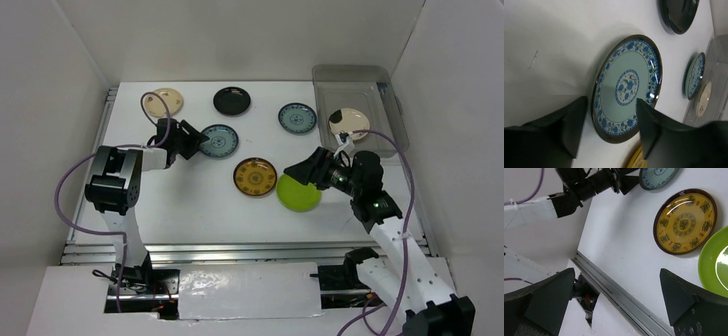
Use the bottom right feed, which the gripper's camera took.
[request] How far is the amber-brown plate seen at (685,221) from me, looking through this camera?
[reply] 0.335 metres
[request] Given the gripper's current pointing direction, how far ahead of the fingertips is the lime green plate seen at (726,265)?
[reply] 0.070 metres
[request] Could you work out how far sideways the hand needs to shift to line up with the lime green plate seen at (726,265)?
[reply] 0.187 metres right
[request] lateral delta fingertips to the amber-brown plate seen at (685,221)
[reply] 0.146 metres right
